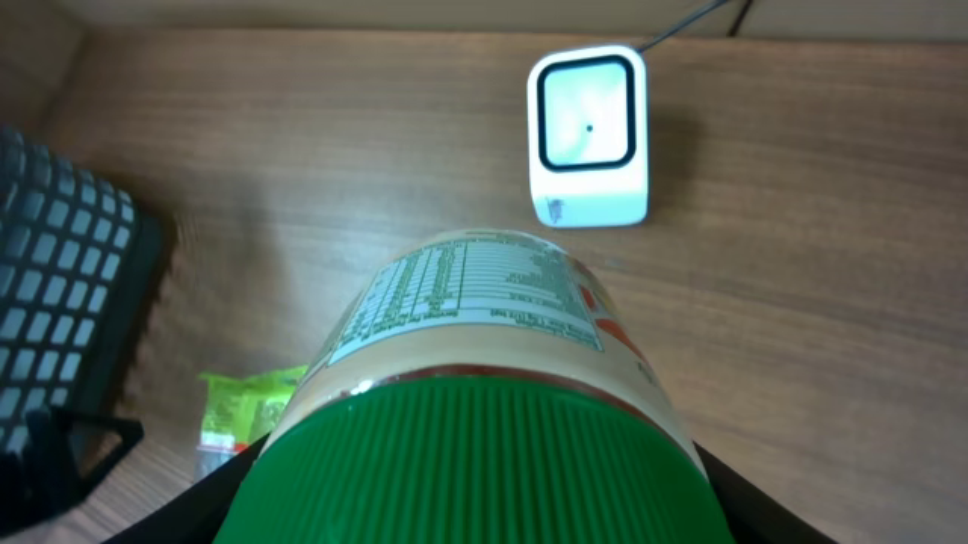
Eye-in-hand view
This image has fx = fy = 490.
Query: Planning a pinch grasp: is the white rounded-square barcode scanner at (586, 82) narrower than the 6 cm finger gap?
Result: no
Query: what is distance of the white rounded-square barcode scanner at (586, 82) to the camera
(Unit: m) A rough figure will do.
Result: 0.37
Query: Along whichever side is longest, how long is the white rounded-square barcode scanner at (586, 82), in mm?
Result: 137
